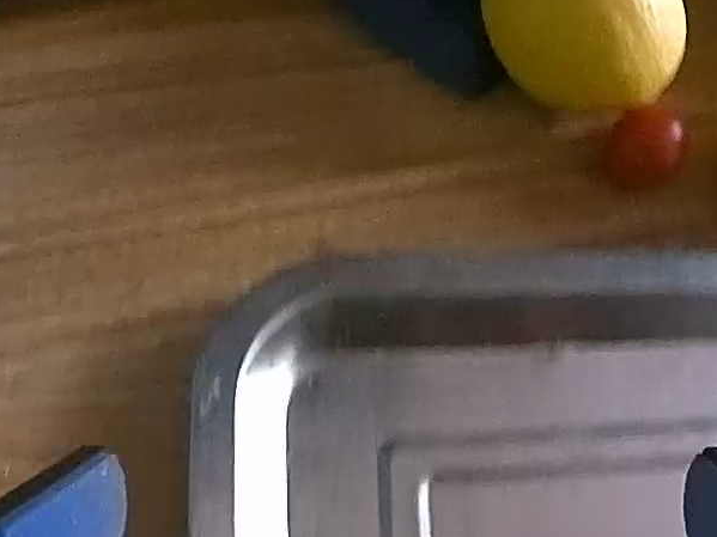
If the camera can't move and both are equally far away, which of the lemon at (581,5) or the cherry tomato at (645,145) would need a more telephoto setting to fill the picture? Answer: the cherry tomato
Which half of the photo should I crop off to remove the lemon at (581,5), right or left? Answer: right
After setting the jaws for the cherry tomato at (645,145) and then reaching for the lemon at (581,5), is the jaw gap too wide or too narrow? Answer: too narrow
